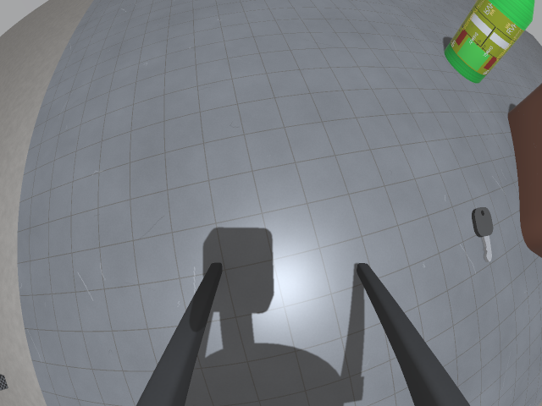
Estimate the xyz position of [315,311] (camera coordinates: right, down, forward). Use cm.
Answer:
(2.2, 5.5, 11.4)

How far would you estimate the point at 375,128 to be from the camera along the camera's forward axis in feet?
0.48

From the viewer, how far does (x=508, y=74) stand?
0.648 ft

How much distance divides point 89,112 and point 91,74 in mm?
54

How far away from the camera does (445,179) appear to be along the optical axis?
139 millimetres

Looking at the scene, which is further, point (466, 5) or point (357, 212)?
point (466, 5)

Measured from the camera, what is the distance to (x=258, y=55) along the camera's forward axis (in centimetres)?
16.4

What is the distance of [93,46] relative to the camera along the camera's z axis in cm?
17.5

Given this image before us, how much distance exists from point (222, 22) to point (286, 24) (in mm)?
59

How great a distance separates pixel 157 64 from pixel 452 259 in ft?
0.84

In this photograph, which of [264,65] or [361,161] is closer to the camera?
[361,161]

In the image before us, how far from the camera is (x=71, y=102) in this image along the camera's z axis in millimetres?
151

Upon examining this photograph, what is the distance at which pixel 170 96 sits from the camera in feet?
0.49

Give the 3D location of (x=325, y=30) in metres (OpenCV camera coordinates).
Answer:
(0.049, -0.156, 0.179)

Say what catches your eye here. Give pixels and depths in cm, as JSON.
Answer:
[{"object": "key", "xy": [483, 228], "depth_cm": 12.6}, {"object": "bottle", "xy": [478, 41], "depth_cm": 13.4}]

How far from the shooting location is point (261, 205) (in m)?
0.13

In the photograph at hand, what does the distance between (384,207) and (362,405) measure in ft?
0.38

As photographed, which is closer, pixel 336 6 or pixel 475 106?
pixel 475 106
